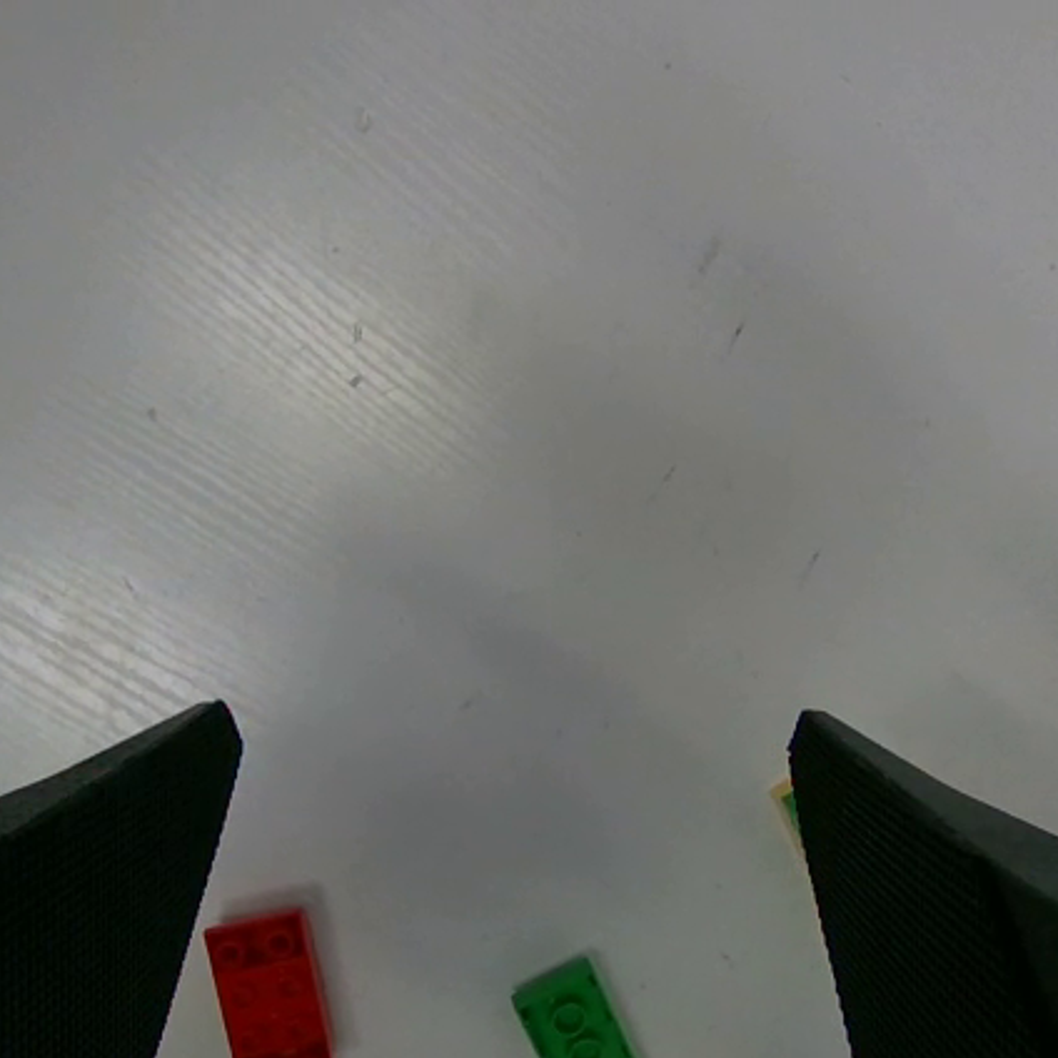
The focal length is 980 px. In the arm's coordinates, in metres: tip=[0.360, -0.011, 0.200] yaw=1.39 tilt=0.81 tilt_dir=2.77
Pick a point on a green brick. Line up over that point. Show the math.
Green brick: pixel (565, 1011)
Going straight down, the gripper lands at: (427, 609)
Error right in the image ≈ 0.049 m
Error up in the image ≈ -0.148 m
Image right, in the arm's axes = (cos(yaw), sin(yaw)) = (cos(1.39), sin(1.39)) = (0.180, 0.984)
Image up, in the arm's axes = (-sin(yaw), cos(yaw)) = (-0.984, 0.180)
Move = error right × image right + error up × image up = 0.049 × (0.180, 0.984) + (-0.148) × (-0.984, 0.180) = (0.154, 0.022) m
New position = tip + move = (0.360, -0.011) + (0.154, 0.022) = (0.514, 0.011) m
Length of the move = √(0.154² + 0.022²) = 0.156 m
Lined up already (within 0.02 m)? 0.156 ≥ 0.02, so no
